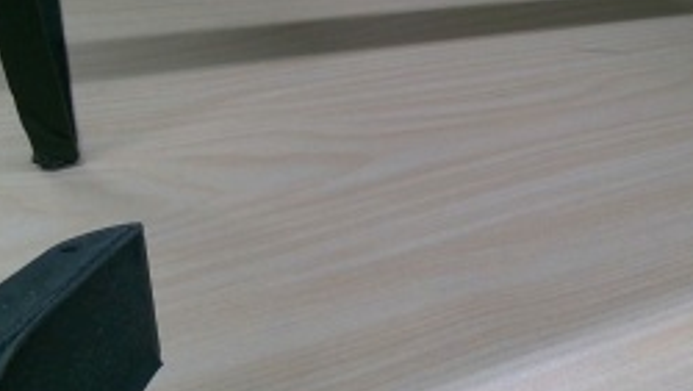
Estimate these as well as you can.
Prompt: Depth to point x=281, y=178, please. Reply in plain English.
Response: Point x=281, y=178 has a depth from the camera of 0.202 metres.

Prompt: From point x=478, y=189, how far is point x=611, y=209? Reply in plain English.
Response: A straight line from point x=478, y=189 to point x=611, y=209 would be 0.045 metres long.

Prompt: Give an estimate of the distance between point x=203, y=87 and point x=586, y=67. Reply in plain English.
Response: In the real scene, point x=203, y=87 and point x=586, y=67 are separated by 0.177 metres, point to point.

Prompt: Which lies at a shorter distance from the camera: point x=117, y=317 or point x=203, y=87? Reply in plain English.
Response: The nearer to the camera, of point x=117, y=317 and point x=203, y=87, is point x=117, y=317.

